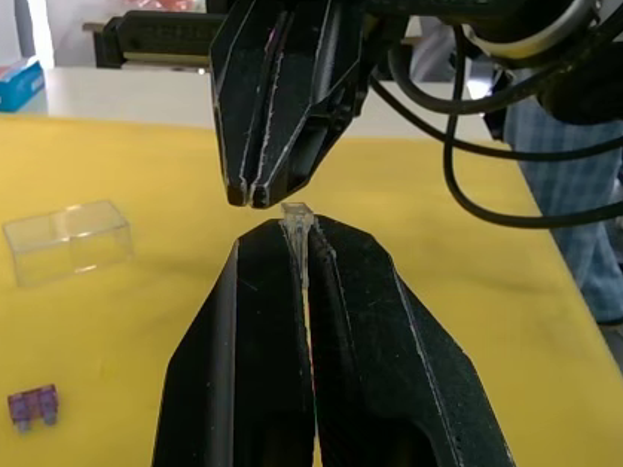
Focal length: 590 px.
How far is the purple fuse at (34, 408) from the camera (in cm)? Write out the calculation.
True size ≈ 1.9 cm
Edge pixels: (9, 414), (59, 403)
Size in the image = √((59 - 9)² + (414 - 403)²) = 51 px
Distance from the camera = focal length × true size / size in the image = 590 × 1.9 / 51 = 22.0 cm
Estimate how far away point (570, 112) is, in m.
0.33
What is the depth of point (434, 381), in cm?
6.3
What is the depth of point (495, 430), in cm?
6.2
